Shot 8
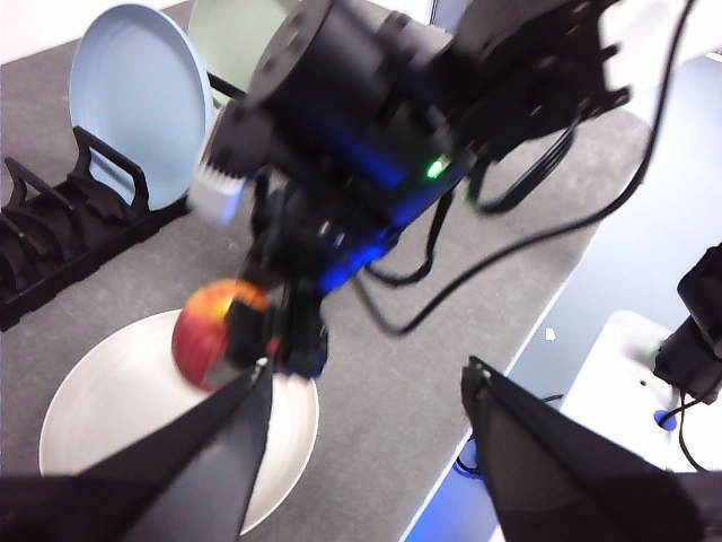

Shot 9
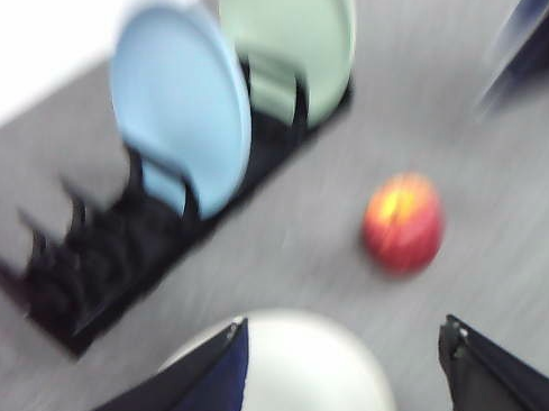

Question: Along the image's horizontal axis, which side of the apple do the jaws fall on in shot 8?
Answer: right

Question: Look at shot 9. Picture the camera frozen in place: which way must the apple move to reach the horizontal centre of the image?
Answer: left

